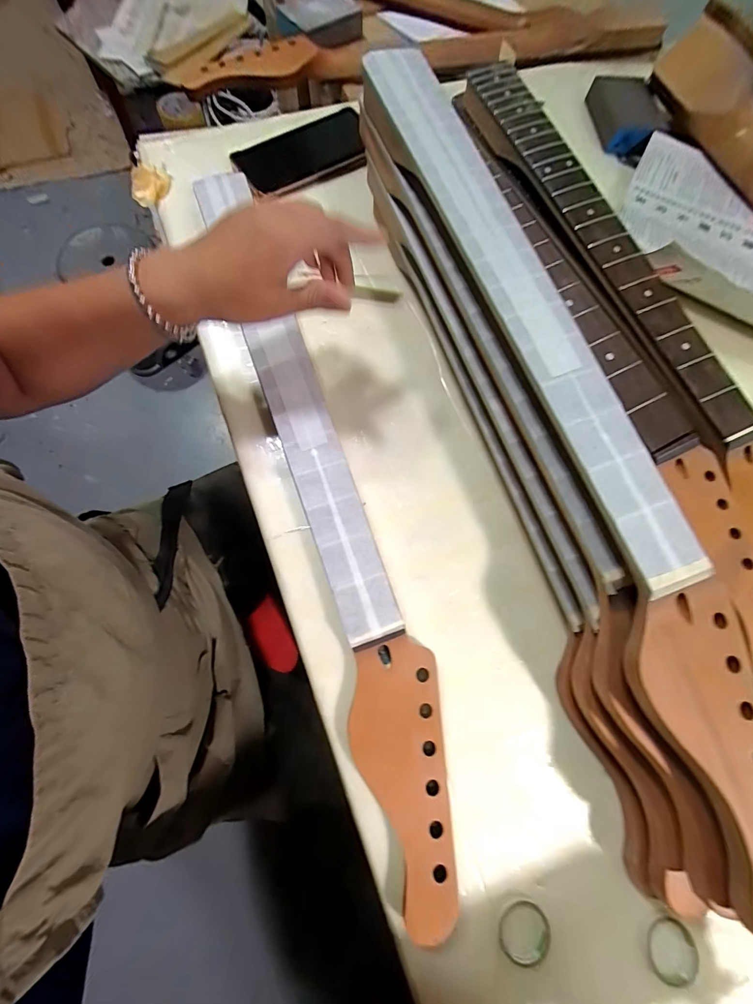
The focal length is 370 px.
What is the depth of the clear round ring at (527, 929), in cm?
24.7
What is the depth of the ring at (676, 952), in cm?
24.9
